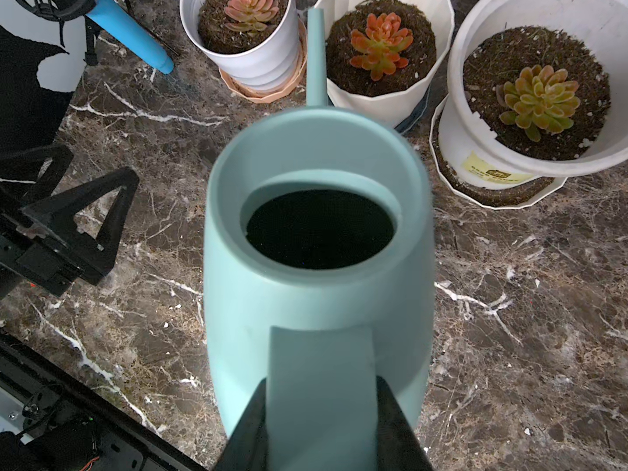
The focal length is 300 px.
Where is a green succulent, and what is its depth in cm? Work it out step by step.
Pixel: (540, 99)
Edges: (525, 67), (552, 133)
Size in the image = √((552 - 525)² + (133 - 67)²) = 71 px
Actual size ≈ 6.1 cm
Distance = focal length × actual size / size in the image = 300 × 6.1 / 71 = 25.8 cm
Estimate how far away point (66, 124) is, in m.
0.493
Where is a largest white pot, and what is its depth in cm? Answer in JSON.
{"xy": [590, 0], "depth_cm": 25.5}
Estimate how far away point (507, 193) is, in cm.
36.0
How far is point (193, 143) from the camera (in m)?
0.450
